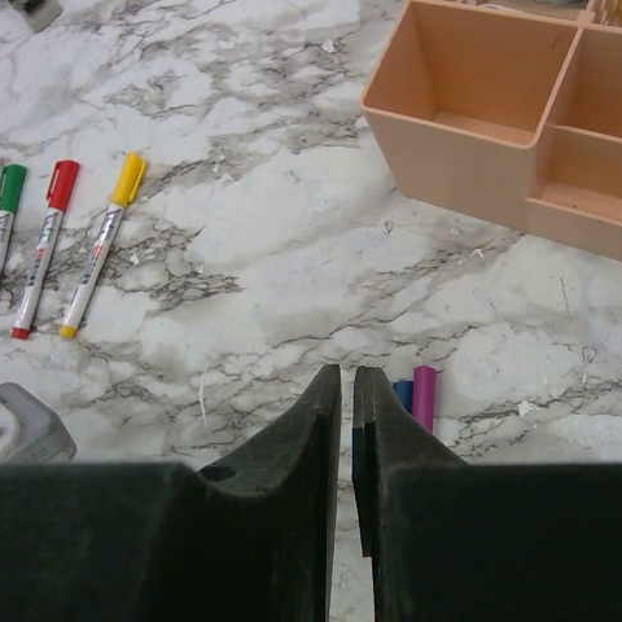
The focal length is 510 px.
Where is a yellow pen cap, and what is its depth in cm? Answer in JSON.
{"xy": [130, 180], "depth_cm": 36.9}
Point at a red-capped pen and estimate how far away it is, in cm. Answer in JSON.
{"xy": [66, 169], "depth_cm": 38.7}
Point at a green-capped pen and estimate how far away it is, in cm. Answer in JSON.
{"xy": [12, 180], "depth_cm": 40.1}
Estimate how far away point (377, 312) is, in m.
0.302
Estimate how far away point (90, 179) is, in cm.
39.1
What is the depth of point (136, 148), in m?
0.387
